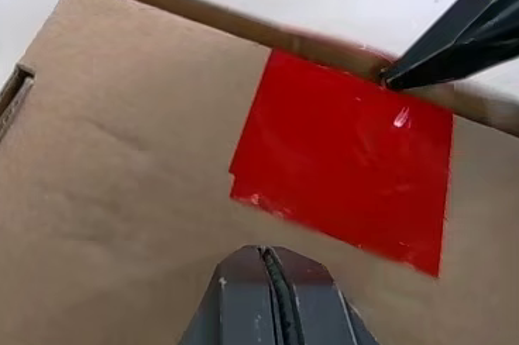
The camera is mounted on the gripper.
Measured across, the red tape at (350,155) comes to 4.4 cm.
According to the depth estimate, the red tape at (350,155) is 11.5 cm from the camera.
